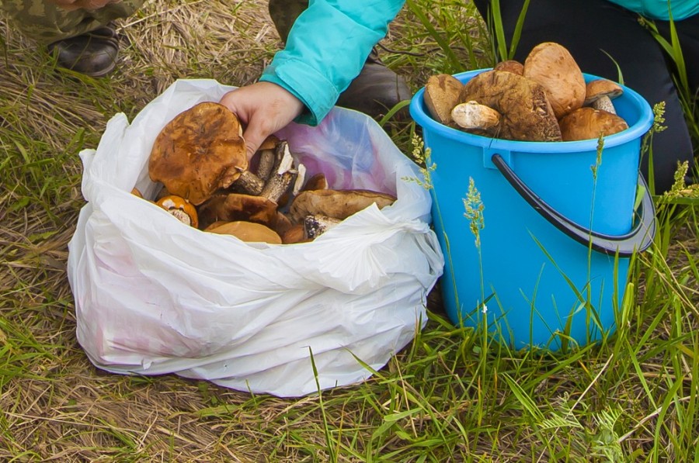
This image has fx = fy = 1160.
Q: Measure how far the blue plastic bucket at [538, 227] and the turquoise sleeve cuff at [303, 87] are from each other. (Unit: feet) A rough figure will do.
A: 1
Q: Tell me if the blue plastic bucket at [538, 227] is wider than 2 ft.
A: no
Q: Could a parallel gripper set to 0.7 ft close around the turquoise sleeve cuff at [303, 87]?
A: yes
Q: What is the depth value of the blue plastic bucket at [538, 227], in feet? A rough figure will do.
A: 4
